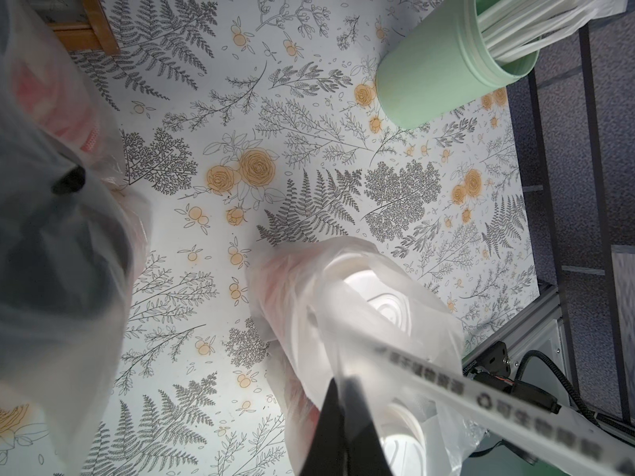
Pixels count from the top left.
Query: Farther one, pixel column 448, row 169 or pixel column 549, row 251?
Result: In terms of distance to the camera, between pixel column 448, row 169 and pixel column 549, row 251 the larger belongs to pixel column 549, row 251.
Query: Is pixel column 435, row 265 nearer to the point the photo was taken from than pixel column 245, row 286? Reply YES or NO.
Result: NO
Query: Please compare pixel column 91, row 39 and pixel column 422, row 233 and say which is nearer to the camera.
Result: Between pixel column 91, row 39 and pixel column 422, row 233, the lens is nearest to pixel column 91, row 39.
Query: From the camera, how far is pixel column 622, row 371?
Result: From the viewpoint of this photo, pixel column 622, row 371 is 49.2 centimetres away.
